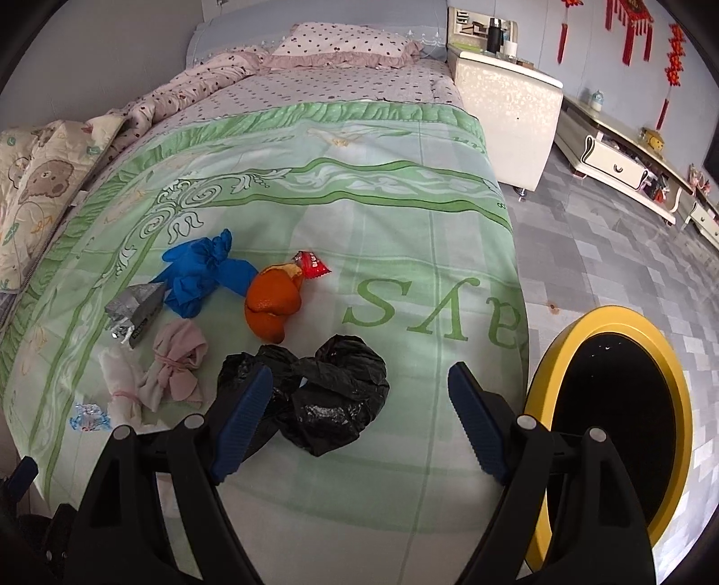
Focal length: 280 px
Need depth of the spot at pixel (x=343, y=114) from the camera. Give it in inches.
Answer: About 20.1 in
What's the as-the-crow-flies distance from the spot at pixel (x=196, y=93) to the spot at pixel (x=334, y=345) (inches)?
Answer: About 57.3 in
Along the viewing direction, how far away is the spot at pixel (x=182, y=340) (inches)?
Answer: About 7.2 in
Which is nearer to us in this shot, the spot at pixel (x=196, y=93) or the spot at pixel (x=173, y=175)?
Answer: The spot at pixel (x=173, y=175)
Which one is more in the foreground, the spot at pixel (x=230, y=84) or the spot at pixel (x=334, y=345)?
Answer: The spot at pixel (x=334, y=345)
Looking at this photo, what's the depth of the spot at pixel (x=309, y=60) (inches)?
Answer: About 41.9 in
